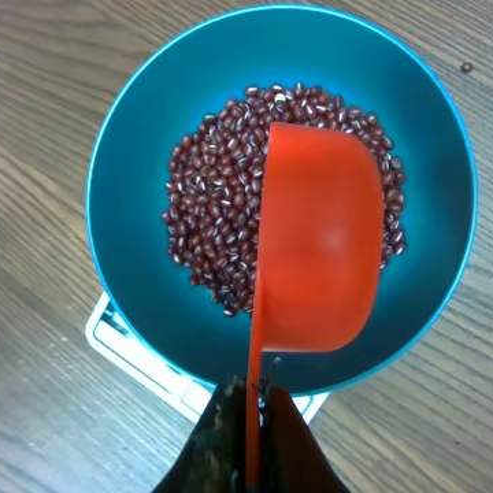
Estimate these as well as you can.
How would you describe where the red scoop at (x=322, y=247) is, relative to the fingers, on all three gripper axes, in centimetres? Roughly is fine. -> About 1 centimetre to the right, 3 centimetres up and 2 centimetres forward.
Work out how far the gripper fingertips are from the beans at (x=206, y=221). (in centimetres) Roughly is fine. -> The fingertips are 15 centimetres from the beans at (x=206, y=221).
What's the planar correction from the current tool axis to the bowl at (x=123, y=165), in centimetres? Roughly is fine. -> 7 centimetres to the left and 2 centimetres up should do it.
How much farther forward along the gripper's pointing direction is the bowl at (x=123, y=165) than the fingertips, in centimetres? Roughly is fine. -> The bowl at (x=123, y=165) is 14 centimetres ahead.
